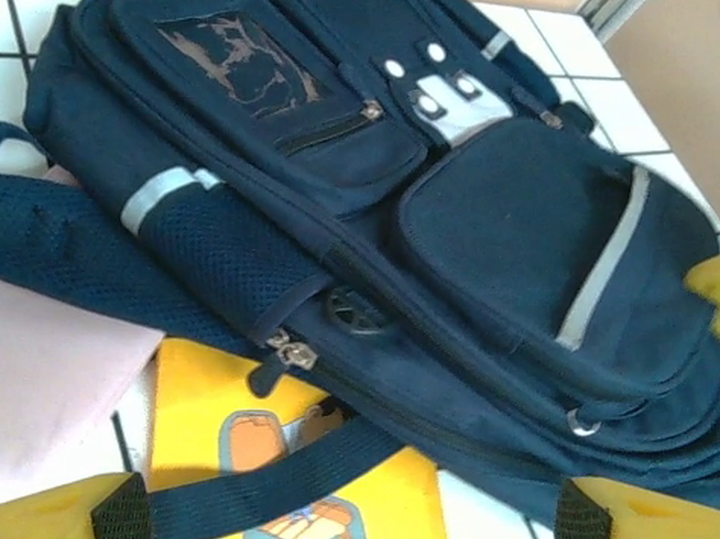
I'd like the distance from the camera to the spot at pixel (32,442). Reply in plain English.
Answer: Looks like 9.4 inches.
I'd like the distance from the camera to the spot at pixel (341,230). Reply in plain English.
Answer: Looks like 10.5 inches.
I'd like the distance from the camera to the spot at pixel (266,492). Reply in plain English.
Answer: Looks like 10.4 inches.
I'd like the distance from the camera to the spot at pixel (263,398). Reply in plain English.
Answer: Looks like 10.7 inches.
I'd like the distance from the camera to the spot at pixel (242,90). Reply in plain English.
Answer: Looks like 12.3 inches.
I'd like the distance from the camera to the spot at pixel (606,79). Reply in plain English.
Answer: Looks like 26.0 inches.
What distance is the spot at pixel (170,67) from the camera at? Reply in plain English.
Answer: Close to 11.7 inches.
